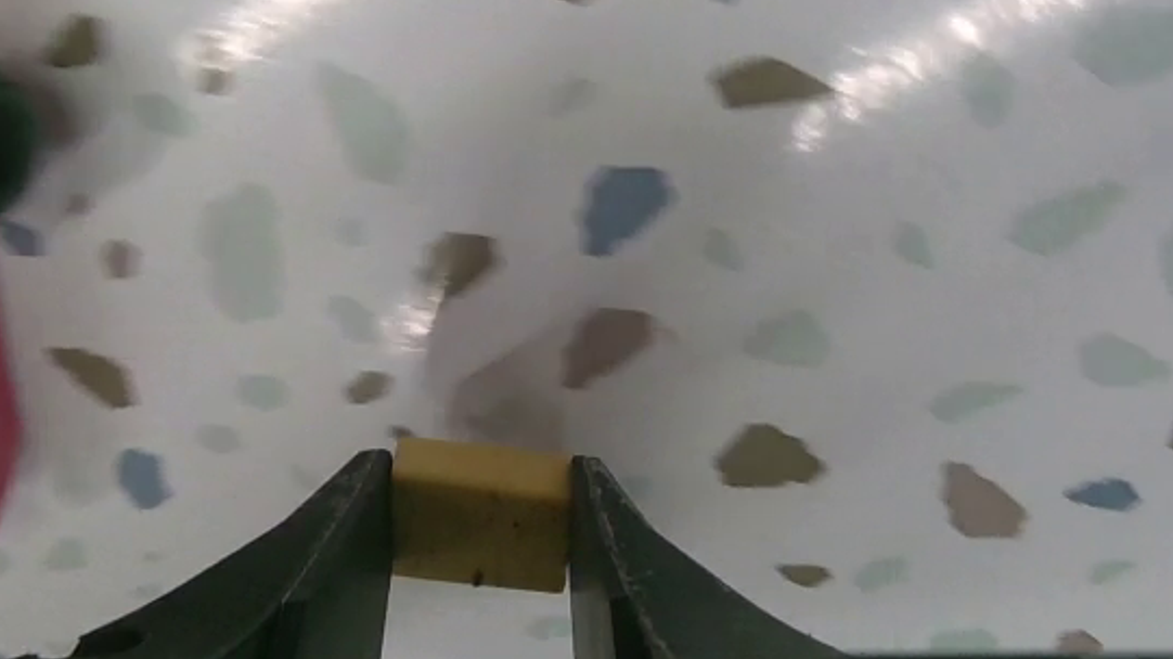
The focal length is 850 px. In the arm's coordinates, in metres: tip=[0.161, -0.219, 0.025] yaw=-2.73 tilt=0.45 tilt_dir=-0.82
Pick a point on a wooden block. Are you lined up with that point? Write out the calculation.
Wooden block: at (482, 510)
Going straight down, the gripper lands at: (480, 471)
Gap right in the picture: about 0.002 m
Gap up in the picture: about -0.001 m
Picture right, in the arm's axes = (cos(yaw), sin(yaw)) = (cos(-2.73), sin(-2.73)) = (-0.916, -0.400)
Picture up, in the arm's axes = (-sin(yaw), cos(yaw)) = (0.400, -0.916)
Move = gap right * picture right + gap up * picture up = 0.002 * (-0.916, -0.400) + (-0.001) * (0.400, -0.916) = (-0.002, 0.000) m
Goal = tip + move = (0.161, -0.219) + (-0.002, 0.000) = (0.159, -0.219) m
Length of the move = sqrt((-0.002)^2 + 0.000^2) = 0.002 m
Lined up (within 0.02 m)? 0.002 < 0.02, so yes
